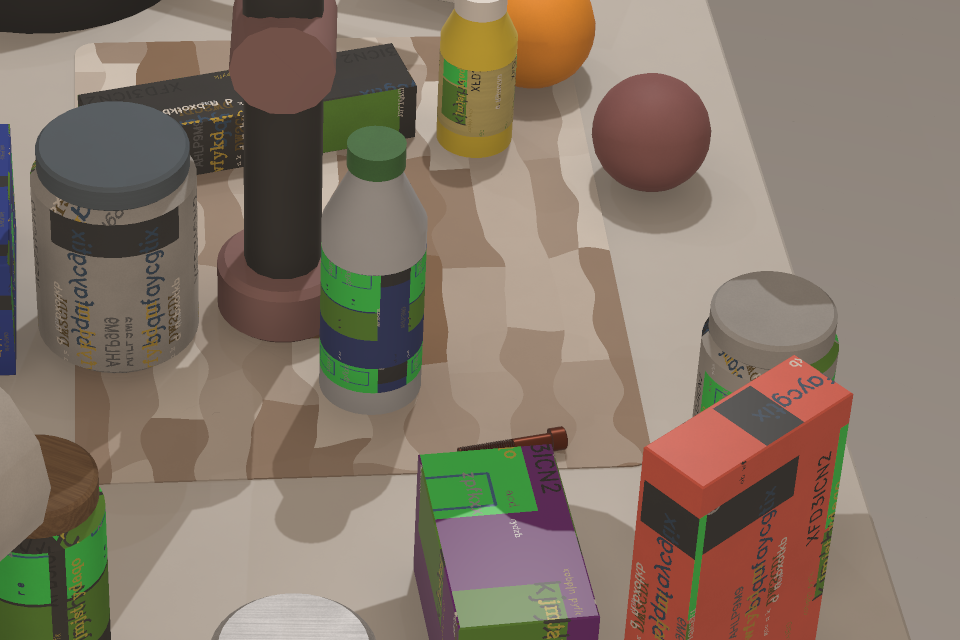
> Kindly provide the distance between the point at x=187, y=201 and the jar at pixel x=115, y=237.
0.04 m
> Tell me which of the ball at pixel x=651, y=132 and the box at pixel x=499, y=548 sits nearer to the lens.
the box
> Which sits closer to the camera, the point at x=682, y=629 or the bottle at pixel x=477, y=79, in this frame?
the point at x=682, y=629
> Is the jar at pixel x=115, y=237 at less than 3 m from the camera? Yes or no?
yes
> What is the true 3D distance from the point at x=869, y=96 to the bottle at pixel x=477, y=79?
1.64 m
